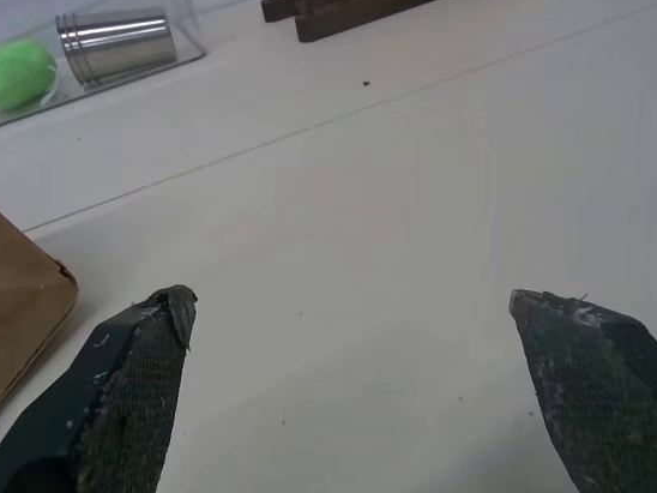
Input: Quick one: depth of the surface at <301, 29>, in cm? Leave out the unit.
Output: 42.6
Input: what is distance of the surface at <104, 427> to the camera
Give it in cm. Leave out the unit.
Output: 6.0
Input: Along the viewing direction, how far away is the surface at <133, 312>, in cm? Leave out the unit.
Output: 8.4
Input: Depth to the surface at <390, 445>, please. Give it in cm. Leave out the unit.
Output: 12.8
Input: what is distance of the surface at <113, 301> to the camera
Give it in cm. Leave out the unit.
Output: 20.1
